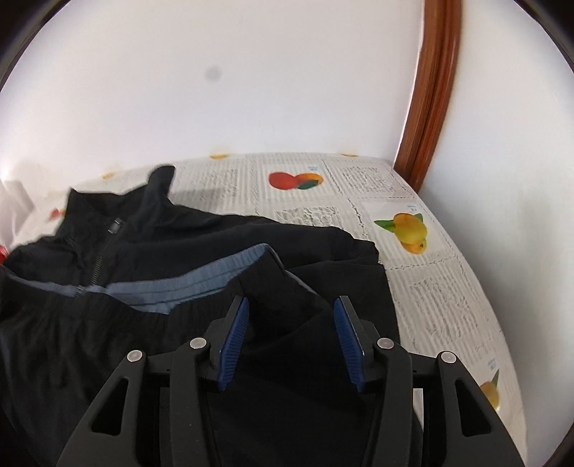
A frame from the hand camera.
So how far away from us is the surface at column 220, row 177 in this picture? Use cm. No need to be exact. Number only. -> 31
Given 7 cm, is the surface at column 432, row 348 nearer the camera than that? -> no
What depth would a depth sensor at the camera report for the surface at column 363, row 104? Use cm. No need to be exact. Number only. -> 33
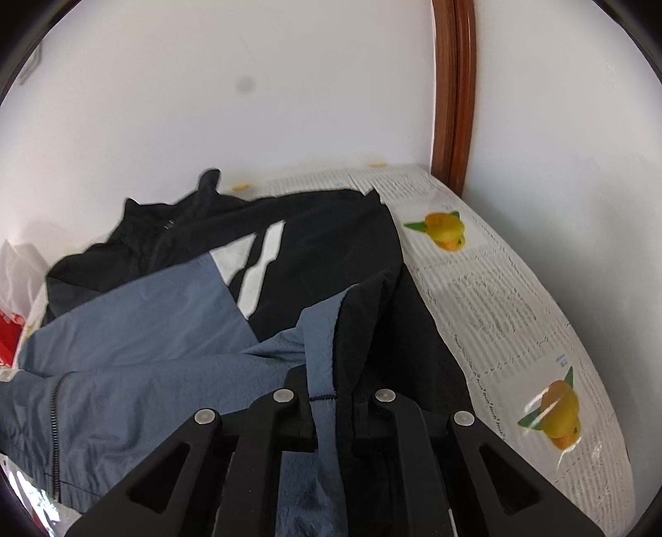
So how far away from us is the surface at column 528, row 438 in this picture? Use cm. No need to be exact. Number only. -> 12
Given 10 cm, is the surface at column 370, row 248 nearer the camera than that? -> no
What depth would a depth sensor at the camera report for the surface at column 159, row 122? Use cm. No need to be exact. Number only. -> 29
